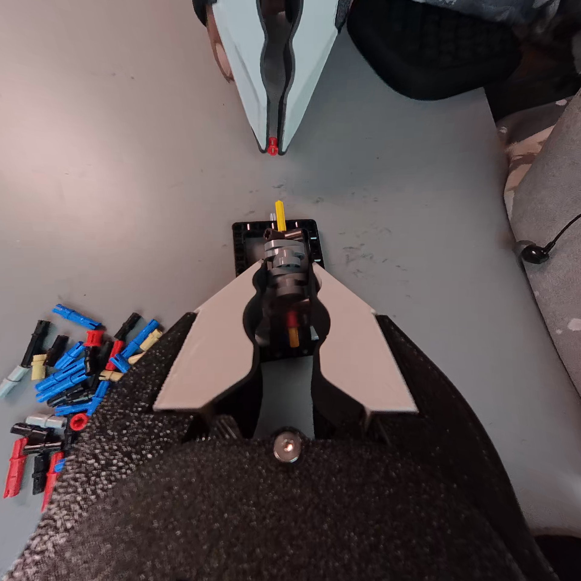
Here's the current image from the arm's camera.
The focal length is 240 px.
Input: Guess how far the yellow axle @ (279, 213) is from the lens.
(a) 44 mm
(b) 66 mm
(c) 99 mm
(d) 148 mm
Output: d
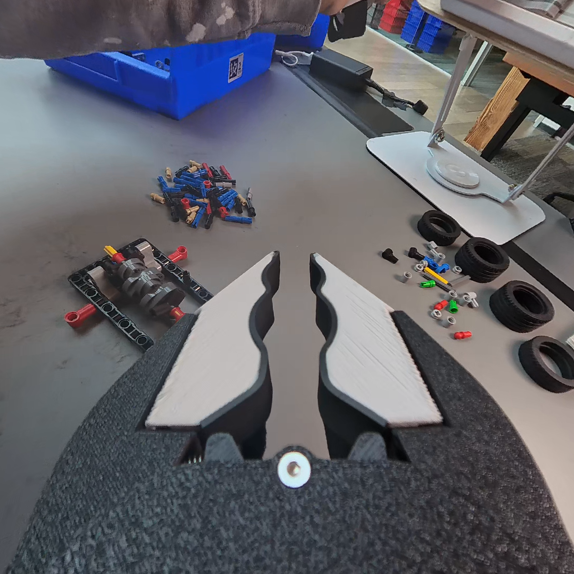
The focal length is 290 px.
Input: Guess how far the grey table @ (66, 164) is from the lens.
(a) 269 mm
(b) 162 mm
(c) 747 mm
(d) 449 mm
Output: a
